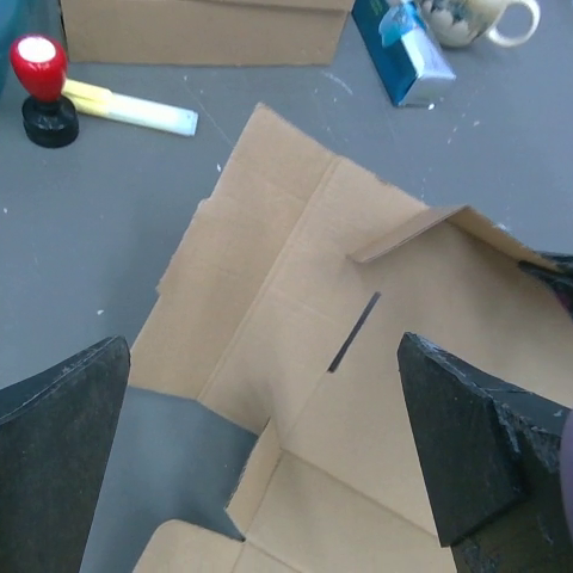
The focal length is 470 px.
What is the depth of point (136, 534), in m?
0.268
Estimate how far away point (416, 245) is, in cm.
27.5
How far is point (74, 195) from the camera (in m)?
0.355
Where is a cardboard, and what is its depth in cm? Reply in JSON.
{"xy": [297, 238], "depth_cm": 27.5}
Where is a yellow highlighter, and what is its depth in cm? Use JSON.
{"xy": [93, 100], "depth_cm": 37.9}
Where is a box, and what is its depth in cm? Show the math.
Location: (186, 32)
Edges: (66, 32), (340, 32)
Apparent span = 340 − 66 = 274 px
Physical span ≈ 25.2 cm
Depth = focal length × physical span / apparent span = 470 × 25.2 / 274 = 43.2 cm
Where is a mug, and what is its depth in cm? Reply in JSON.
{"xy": [457, 23], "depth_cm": 50.1}
